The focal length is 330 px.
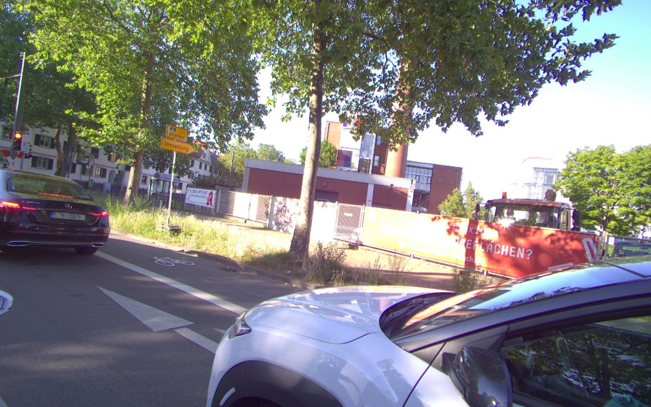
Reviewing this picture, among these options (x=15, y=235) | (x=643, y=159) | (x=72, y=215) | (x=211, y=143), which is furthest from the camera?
(x=643, y=159)

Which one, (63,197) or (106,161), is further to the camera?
(106,161)

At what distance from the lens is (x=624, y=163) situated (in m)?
23.3

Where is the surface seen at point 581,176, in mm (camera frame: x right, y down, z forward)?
(18924, -2591, 24890)

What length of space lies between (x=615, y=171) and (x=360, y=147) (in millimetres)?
33774

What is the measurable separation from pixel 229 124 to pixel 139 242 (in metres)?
10.4

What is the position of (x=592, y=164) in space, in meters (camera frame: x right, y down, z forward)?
(19.18, -3.34, 24.18)

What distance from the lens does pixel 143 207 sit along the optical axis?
1554 centimetres

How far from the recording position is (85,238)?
19.1ft

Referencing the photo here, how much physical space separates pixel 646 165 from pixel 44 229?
31.6 meters

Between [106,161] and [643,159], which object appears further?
[106,161]

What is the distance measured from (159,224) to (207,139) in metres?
9.21

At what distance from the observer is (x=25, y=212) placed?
5197 millimetres

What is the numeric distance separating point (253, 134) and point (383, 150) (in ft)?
156

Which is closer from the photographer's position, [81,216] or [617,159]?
[81,216]

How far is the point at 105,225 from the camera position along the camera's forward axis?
607 centimetres

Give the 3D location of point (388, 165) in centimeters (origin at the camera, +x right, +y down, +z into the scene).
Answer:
(1005, -745, 5515)

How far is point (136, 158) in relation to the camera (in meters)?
15.8

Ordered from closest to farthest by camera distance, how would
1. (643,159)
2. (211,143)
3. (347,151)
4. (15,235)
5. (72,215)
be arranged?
(15,235) → (72,215) → (211,143) → (643,159) → (347,151)

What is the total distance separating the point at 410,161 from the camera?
62.6 m

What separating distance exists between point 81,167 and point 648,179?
67.8 m

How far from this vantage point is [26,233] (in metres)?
5.15

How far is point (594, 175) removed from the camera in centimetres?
2642
